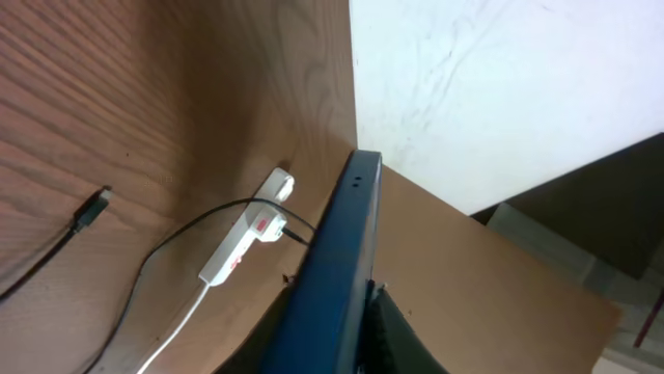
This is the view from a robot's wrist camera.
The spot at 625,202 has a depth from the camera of 0.742 m.
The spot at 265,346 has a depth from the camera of 0.063 m.
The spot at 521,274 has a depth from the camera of 0.827 m.
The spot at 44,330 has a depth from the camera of 0.287 m.
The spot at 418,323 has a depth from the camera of 0.843 m.
